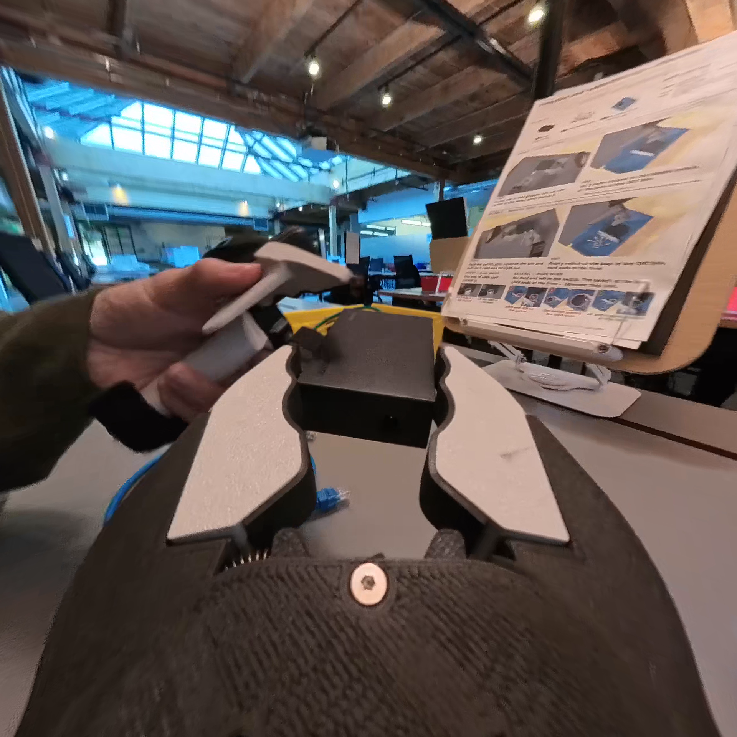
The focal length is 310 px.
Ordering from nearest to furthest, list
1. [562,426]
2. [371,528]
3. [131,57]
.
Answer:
[371,528]
[562,426]
[131,57]

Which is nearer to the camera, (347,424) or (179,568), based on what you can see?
(179,568)

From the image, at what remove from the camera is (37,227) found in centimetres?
389.8

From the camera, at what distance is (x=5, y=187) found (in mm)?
3894

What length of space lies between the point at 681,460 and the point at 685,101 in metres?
0.45

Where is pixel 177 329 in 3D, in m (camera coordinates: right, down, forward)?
(-0.112, -0.023, 0.181)

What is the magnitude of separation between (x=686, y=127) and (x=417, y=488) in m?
0.54

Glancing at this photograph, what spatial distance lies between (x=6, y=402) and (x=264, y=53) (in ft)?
16.61

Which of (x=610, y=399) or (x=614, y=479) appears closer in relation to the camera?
(x=614, y=479)

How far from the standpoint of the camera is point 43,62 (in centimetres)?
342.2

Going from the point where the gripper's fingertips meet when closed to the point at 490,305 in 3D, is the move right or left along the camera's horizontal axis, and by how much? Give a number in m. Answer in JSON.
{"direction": "right", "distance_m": 0.192}

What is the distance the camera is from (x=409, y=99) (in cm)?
494.1

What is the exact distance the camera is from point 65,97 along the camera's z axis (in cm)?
410.7

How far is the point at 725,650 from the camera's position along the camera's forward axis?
16.4 cm

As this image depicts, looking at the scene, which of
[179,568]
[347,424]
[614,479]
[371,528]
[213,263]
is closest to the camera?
[179,568]

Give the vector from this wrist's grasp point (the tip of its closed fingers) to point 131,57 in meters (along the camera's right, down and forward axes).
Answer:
(-2.901, -3.794, 3.639)

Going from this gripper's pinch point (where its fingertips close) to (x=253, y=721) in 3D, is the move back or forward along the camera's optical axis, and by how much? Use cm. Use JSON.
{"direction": "back", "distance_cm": 10.7}

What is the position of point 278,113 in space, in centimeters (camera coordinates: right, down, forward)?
(-142.0, -403.0, 487.8)

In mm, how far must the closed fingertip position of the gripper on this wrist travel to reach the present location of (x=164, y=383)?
119

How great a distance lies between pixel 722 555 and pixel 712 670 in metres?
0.10

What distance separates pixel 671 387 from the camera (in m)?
1.70

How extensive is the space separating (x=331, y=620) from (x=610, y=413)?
502 mm

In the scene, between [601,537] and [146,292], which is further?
[146,292]

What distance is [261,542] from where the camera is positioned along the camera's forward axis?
6.7 centimetres

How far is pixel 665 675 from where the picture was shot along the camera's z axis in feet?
0.14

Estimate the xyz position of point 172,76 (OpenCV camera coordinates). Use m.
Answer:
(-2.584, -3.842, 4.070)

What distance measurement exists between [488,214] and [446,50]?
503.0cm
